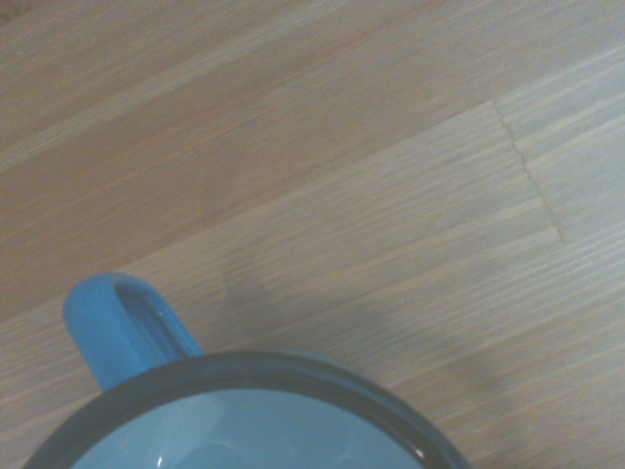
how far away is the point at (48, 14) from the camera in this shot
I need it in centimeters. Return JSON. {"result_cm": 20.2}
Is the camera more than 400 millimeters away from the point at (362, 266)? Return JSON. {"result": false}
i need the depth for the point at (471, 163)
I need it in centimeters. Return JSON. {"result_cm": 18.0}
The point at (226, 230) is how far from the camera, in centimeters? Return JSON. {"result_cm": 18.9}
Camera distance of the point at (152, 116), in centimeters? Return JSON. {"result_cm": 19.5}
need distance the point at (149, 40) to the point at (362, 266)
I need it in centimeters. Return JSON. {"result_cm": 10.2}
